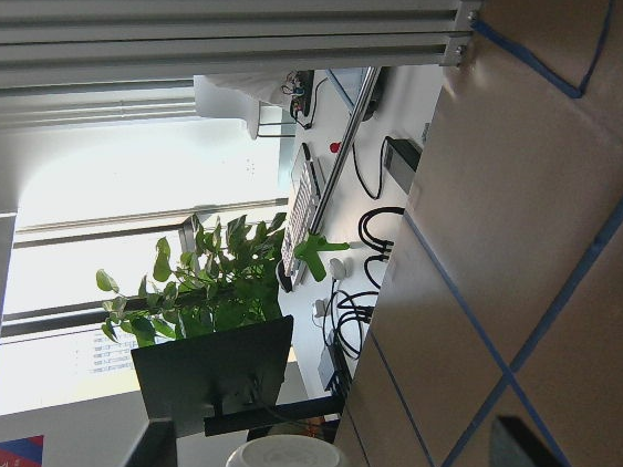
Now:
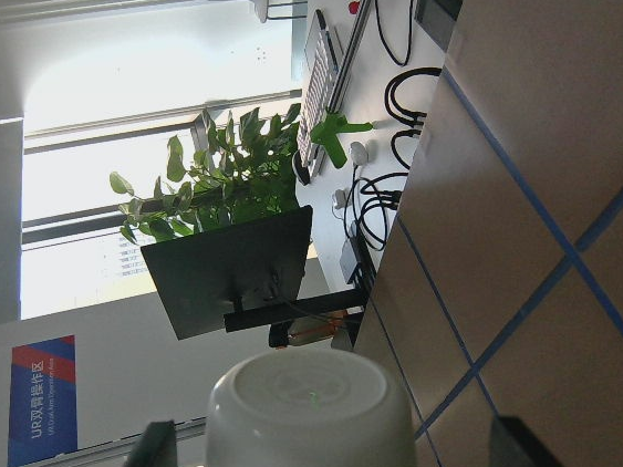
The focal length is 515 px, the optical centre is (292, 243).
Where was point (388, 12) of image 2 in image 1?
[363, 154]
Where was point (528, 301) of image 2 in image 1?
[478, 414]
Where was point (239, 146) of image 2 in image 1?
[225, 249]
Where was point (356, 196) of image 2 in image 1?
[335, 307]
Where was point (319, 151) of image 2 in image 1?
[301, 264]
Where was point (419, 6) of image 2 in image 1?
[387, 156]
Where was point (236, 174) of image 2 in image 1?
[220, 276]
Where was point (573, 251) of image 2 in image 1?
[509, 371]
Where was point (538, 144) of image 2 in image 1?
[478, 281]
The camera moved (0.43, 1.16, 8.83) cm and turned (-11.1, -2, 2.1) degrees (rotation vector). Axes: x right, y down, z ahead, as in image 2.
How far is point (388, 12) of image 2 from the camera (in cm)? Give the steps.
In image 1: (363, 154)
Lens distortion: small
With the camera's turn undone = (363, 154) rotated by (11.1, 2, -2.1) degrees = (381, 42)
Parallax in y = 42 - 12 = 30 px
Pixels from centre = 42 - 243 = -201 px
Depth = (focal length * move down - pixels from centre * move ahead) / parallax = (515 * 1.16 - (-201) * 8.83) / 30 = (597.4 - (-1774.83)) / 30 = 2372.23 / 30 = 79.1 cm
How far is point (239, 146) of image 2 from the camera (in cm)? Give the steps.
In image 1: (225, 249)
Lens distortion: small
With the camera's turn undone = (225, 249) rotated by (11.1, 2, -2.1) degrees = (241, 151)
Parallax in y = 151 - 146 = 5 px, too small to triangulate
Depth: about 312.8 cm
